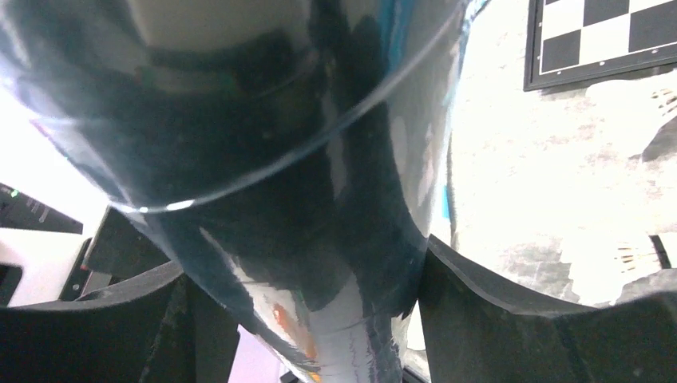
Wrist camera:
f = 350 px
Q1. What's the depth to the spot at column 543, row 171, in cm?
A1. 36.1 cm.

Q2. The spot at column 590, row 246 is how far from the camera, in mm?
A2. 306 mm.

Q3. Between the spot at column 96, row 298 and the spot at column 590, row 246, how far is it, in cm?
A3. 35.9 cm.

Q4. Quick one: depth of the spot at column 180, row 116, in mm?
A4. 52 mm.

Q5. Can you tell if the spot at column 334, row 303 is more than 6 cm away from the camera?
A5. Yes.

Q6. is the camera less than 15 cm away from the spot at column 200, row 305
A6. Yes.

